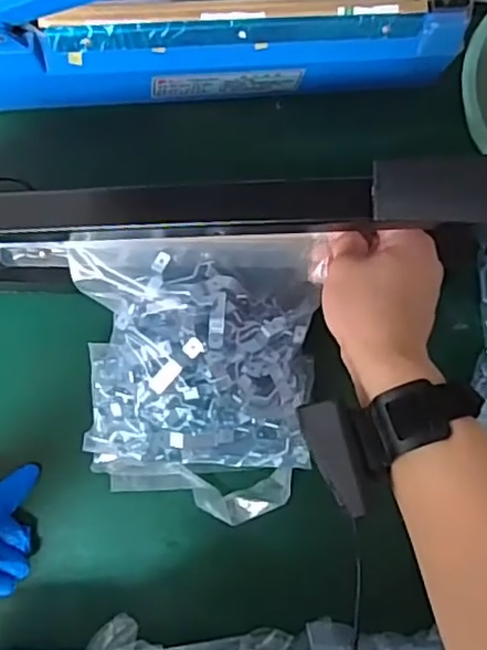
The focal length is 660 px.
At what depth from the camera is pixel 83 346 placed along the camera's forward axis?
542 millimetres

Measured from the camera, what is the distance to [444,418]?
371 mm

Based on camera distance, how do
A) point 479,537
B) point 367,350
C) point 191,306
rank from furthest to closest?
point 191,306 > point 367,350 > point 479,537

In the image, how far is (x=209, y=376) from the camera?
1.513 ft

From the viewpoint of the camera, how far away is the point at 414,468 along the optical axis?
379mm

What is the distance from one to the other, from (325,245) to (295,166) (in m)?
0.158

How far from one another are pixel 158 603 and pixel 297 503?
5.54 inches

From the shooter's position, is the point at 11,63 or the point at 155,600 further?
the point at 155,600

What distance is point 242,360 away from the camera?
469 millimetres

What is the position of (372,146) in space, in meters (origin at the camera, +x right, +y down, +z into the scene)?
(0.117, -0.163, 0.600)

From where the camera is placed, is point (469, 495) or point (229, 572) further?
point (229, 572)

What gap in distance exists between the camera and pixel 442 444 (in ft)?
1.209

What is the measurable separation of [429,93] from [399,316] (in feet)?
0.884

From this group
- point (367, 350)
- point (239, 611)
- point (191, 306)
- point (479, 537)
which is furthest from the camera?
point (239, 611)

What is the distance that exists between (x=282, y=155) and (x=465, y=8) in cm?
19.1

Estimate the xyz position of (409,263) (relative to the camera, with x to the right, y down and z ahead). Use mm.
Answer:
(102, -38, 411)

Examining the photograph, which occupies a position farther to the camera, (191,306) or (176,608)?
(176,608)

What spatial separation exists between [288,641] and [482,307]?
0.325 m

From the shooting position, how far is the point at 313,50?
53.3 cm

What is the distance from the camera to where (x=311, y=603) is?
21.44 inches

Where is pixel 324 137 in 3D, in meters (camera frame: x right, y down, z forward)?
(0.074, -0.172, 0.602)

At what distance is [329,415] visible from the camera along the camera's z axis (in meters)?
0.396

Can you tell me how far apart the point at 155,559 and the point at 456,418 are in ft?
1.010
